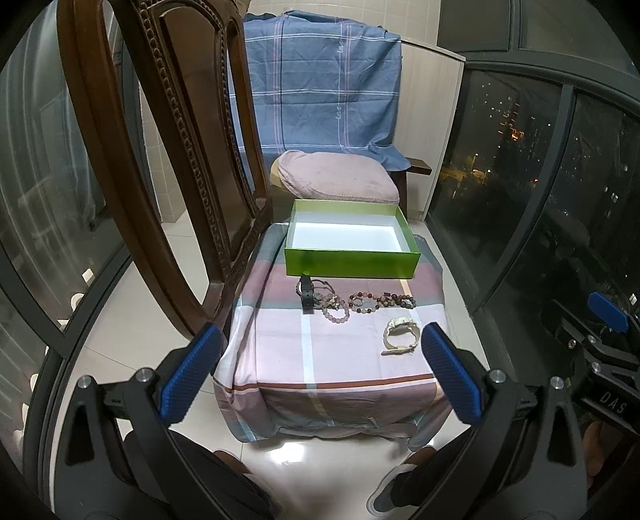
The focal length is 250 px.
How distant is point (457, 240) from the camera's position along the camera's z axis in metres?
1.197

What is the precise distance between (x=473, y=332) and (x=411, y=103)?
1.175 metres

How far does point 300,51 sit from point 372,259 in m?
1.078

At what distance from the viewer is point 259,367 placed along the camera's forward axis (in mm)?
347

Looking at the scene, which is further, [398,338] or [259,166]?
[259,166]

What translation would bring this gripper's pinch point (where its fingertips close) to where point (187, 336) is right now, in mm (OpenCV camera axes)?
(-164, 67, 129)

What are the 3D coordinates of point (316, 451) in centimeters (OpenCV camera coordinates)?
(-1.1, 56.7, 54.0)

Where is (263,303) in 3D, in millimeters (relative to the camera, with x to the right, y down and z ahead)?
(-106, 93, 448)

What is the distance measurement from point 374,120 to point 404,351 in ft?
3.655

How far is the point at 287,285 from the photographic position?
48.8 centimetres

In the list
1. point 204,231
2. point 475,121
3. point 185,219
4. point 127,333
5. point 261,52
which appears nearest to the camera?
point 204,231

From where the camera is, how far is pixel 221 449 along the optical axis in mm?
505

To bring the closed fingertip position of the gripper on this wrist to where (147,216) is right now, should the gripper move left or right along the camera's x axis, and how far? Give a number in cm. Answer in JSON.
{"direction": "left", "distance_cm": 16.0}

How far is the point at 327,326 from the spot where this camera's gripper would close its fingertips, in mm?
303

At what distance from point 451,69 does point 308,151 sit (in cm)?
93.7

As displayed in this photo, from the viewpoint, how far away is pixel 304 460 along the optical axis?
51.4 cm

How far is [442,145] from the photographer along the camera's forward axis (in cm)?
120.1

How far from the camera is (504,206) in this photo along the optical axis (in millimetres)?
809

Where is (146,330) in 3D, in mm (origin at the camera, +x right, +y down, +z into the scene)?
(-698, 306, 772)

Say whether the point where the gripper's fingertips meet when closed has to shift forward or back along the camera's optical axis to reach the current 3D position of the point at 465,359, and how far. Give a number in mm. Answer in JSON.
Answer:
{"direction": "back", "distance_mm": 56}

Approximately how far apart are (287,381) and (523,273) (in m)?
0.882

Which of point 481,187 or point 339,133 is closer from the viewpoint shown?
point 481,187

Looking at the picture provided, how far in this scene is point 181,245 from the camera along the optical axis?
3.903 feet

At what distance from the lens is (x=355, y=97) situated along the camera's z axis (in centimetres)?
103.8

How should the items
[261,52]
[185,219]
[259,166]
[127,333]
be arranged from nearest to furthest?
[259,166]
[127,333]
[261,52]
[185,219]

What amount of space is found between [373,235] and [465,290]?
2.447 ft

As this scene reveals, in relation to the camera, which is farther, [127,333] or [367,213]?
[127,333]
